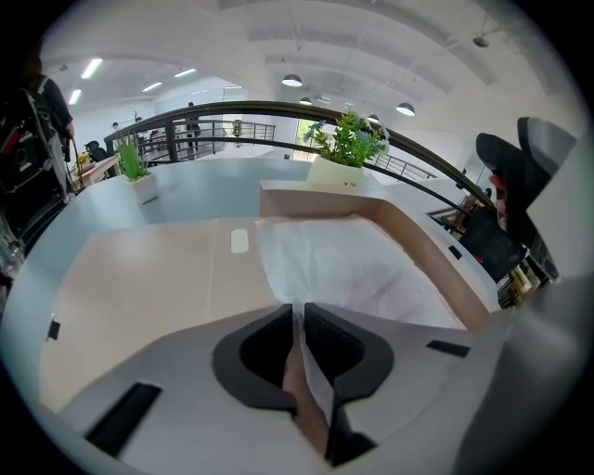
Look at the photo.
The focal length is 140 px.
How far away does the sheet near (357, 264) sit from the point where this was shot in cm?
13.1 centimetres
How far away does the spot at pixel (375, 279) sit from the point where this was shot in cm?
12.2 centimetres
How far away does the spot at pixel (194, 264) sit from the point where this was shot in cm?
12.1 centimetres
